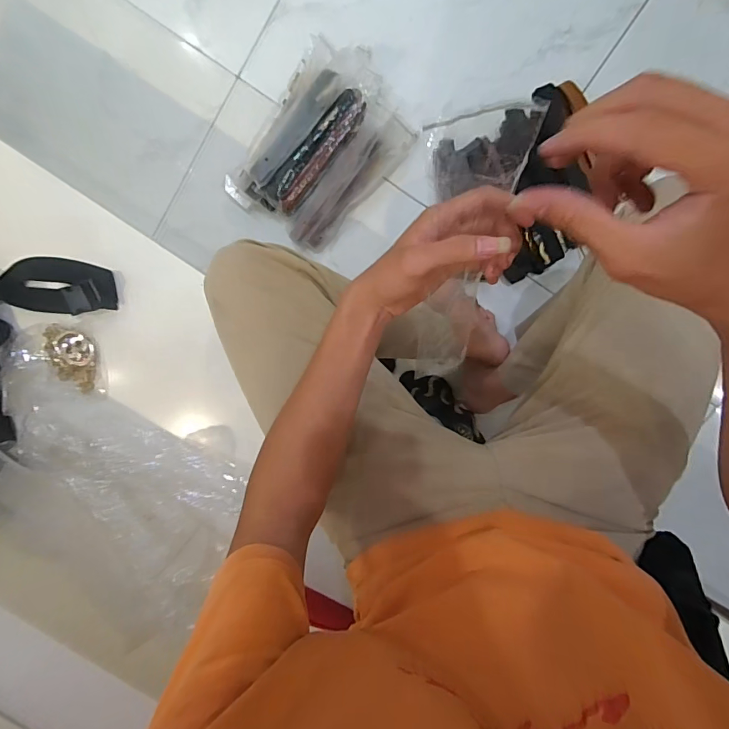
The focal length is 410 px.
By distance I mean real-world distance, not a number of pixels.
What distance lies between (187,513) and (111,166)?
77.7cm

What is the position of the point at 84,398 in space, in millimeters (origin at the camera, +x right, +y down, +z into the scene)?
(-439, 54, 637)

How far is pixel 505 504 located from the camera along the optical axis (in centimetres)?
44.7

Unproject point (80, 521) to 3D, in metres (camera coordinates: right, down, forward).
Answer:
(-0.429, 0.237, 0.614)

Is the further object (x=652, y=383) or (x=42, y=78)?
(x=42, y=78)

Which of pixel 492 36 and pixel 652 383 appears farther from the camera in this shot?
pixel 492 36

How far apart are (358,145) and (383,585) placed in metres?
0.752

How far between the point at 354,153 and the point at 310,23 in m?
0.274

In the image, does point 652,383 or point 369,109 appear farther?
point 369,109

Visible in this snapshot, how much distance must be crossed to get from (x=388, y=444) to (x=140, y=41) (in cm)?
98.5

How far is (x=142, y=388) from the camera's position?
0.636 metres

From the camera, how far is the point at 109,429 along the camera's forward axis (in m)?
0.638

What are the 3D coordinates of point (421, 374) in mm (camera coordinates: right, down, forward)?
(124, 21, 878)

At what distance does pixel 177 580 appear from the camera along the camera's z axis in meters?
0.587

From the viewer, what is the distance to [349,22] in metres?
0.797

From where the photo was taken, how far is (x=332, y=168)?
0.800m

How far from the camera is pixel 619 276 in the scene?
211 millimetres

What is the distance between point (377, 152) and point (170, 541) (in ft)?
2.564

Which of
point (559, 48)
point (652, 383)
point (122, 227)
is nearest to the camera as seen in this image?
point (652, 383)

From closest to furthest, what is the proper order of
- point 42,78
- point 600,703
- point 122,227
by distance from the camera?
point 600,703 → point 122,227 → point 42,78

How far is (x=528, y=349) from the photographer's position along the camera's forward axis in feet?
2.224

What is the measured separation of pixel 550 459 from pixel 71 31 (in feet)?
3.974

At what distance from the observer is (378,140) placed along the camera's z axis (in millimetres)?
791
